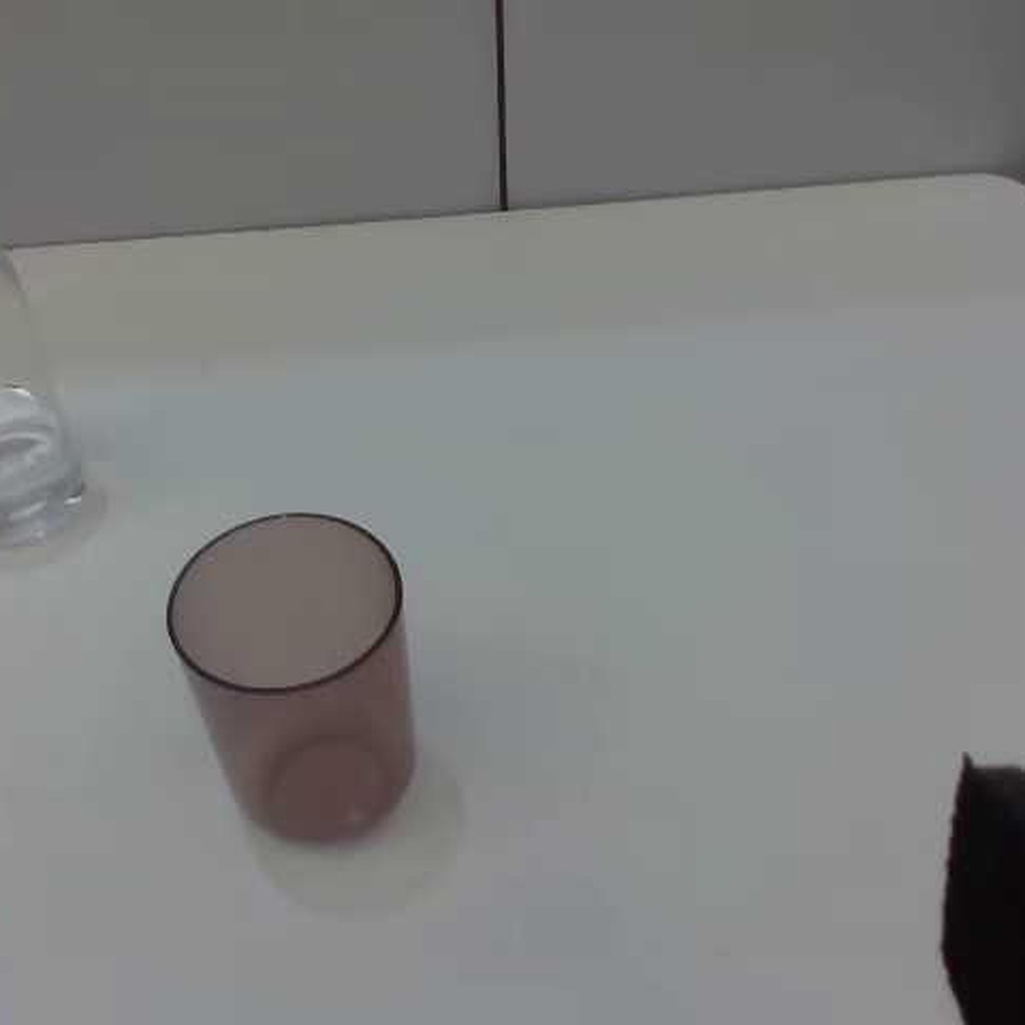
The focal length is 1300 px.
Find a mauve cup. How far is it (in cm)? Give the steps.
Location: (287, 607)
Edge pixels: (277, 518), (303, 837)
Size in pixels = sqrt((303 - 277)^2 + (837 - 518)^2) = 320 px
Real size ≈ 10.3 cm
Depth = focal length * real size / size in pixels = 1300 * 10.3 / 320 = 41.8 cm
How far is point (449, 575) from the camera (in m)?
0.517
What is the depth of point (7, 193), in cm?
72.1
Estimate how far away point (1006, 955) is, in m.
0.108
